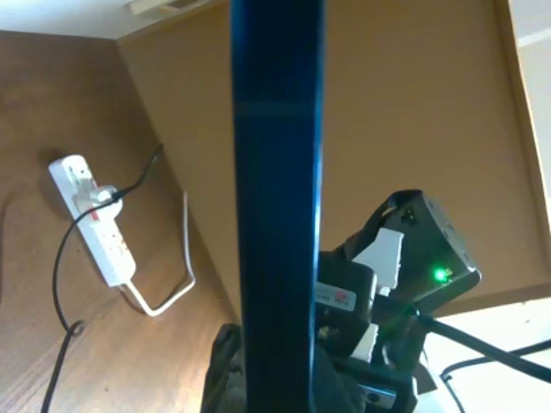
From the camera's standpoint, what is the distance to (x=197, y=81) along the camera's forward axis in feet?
3.214

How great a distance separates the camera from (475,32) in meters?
0.844

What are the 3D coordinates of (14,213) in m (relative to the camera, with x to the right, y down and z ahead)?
(-0.323, 0.009, 0.551)

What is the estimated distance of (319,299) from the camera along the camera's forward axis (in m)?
0.163

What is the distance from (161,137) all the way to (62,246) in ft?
1.540

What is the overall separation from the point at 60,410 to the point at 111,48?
71.6 cm

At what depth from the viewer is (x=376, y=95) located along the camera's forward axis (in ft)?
2.961

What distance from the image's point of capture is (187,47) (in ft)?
3.146

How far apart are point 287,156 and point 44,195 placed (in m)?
0.644

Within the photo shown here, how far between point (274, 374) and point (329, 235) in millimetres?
959

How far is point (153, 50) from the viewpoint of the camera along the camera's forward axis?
0.969 meters

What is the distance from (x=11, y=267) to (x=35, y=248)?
4.8 cm

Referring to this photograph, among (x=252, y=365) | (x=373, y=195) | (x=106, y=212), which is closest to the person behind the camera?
(x=252, y=365)

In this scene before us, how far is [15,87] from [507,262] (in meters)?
0.999

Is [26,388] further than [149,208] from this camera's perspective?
No

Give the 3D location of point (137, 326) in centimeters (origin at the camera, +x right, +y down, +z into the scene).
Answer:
(-22.5, 19.6, 71.8)

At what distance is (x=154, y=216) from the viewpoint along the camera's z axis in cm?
89.5

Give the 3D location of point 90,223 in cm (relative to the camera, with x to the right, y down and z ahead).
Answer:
(-27.2, 2.5, 65.2)

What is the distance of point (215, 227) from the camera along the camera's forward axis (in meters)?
1.088

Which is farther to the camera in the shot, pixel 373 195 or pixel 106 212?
pixel 373 195

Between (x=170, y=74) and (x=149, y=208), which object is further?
(x=170, y=74)

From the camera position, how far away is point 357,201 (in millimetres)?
979

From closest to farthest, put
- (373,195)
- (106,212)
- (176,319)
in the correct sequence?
1. (106,212)
2. (176,319)
3. (373,195)
